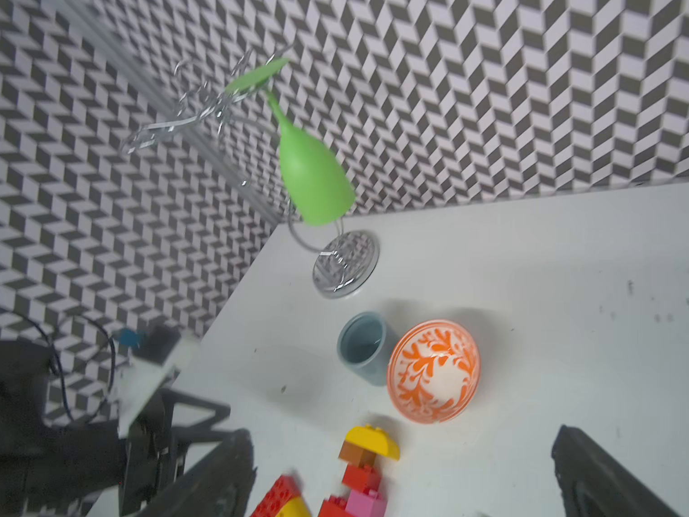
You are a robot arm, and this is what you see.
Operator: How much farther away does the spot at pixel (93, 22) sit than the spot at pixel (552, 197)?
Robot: Approximately 23.4 cm.
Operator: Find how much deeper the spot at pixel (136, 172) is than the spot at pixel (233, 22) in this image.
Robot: Roughly 21.0 cm.
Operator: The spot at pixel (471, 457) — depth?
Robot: Somewhere near 30.0 cm.
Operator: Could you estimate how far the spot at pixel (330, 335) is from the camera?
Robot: 49.8 cm or so.
